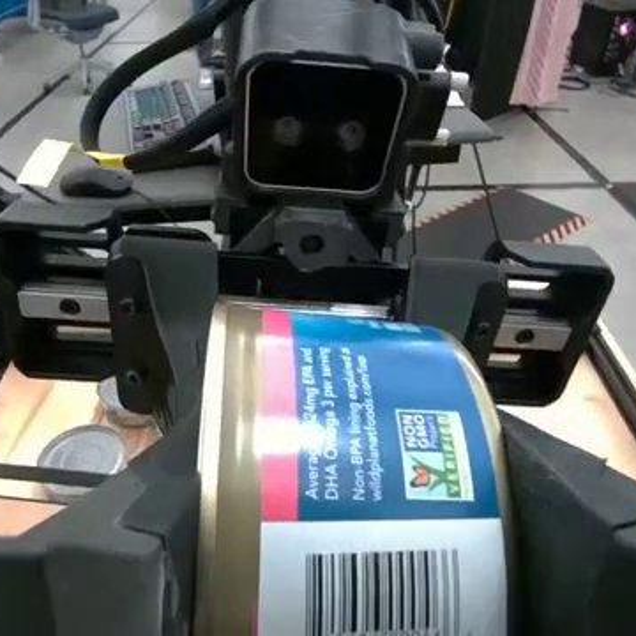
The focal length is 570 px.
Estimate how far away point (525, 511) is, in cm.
7.9
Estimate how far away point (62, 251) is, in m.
0.169
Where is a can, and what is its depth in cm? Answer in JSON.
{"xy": [352, 527], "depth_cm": 7.4}
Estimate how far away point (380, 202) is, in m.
0.177
